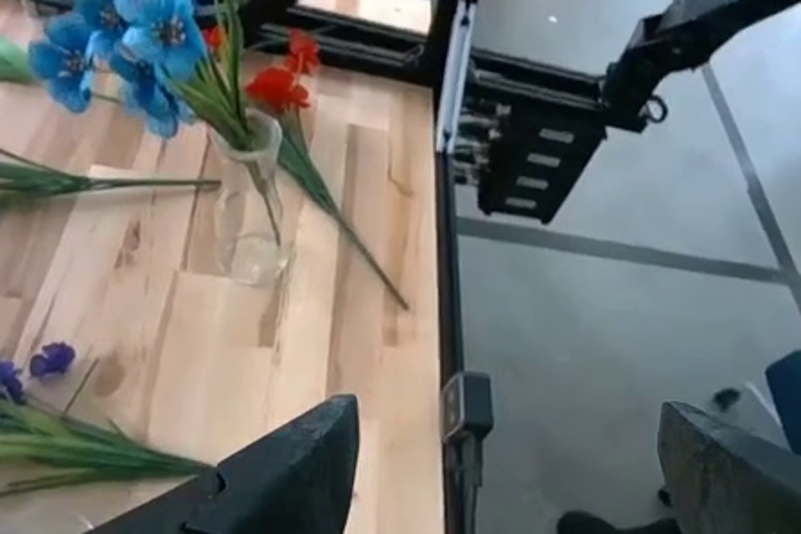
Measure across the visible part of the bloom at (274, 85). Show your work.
Real size ≈ 5.6 cm
Edge pixels: (256, 75), (308, 104)
Apparent size = √((308 − 256)² + (104 − 75)²) = 60 px
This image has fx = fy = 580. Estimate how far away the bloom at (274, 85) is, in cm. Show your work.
Depth = focal length × real size / apparent size = 580 × 5.6 / 60 = 54.1 cm
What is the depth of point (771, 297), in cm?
201.5
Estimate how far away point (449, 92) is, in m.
0.633
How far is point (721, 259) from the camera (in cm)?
204.0
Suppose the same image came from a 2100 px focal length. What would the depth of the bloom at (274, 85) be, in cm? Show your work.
Depth = focal length × real size / apparent size = 2100 × 5.6 / 60 = 196.0 cm
